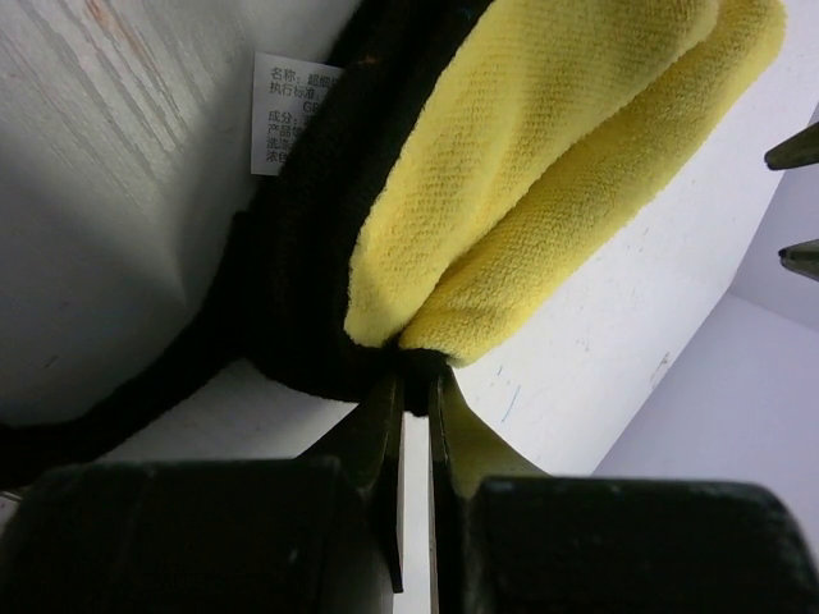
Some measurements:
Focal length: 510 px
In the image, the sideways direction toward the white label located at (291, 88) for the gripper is left.
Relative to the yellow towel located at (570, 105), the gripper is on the left.
